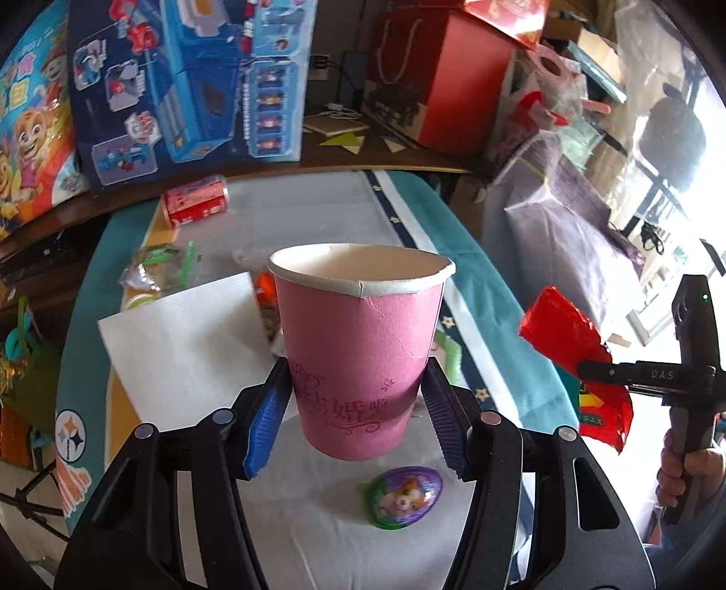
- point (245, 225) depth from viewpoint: 350 mm
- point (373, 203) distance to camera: 420 mm
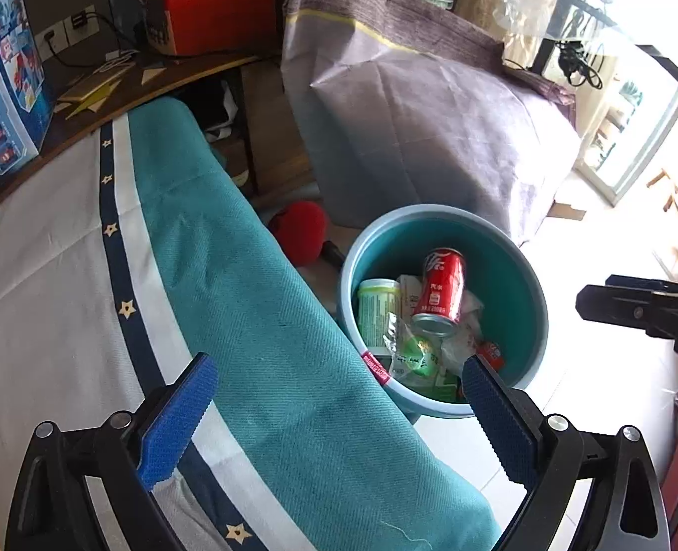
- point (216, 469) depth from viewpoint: 151 mm
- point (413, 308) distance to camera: 351 mm
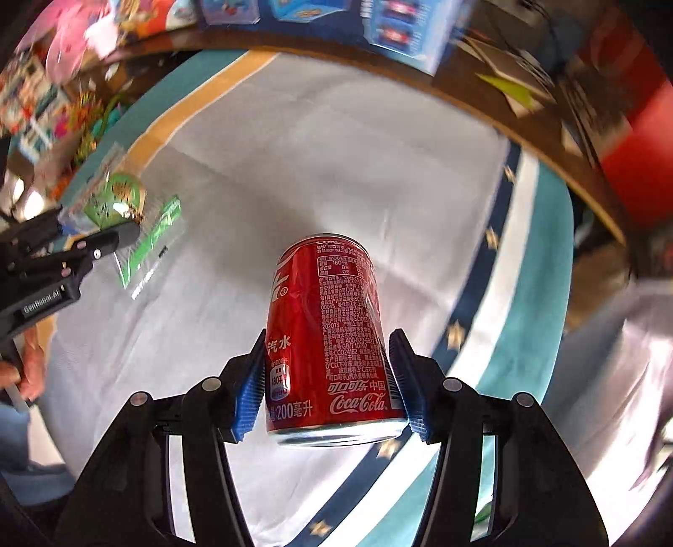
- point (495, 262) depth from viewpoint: 185 mm
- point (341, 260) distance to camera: 114 mm
